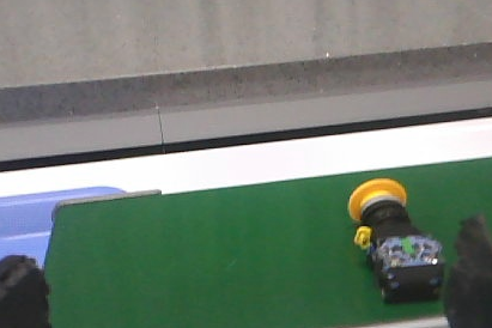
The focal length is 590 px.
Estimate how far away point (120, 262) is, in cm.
37.5
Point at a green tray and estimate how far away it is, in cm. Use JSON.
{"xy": [235, 263], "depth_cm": 36.8}
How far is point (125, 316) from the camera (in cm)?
33.3
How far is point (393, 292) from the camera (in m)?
0.33
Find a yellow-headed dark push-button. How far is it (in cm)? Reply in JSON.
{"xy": [407, 262], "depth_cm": 32.6}
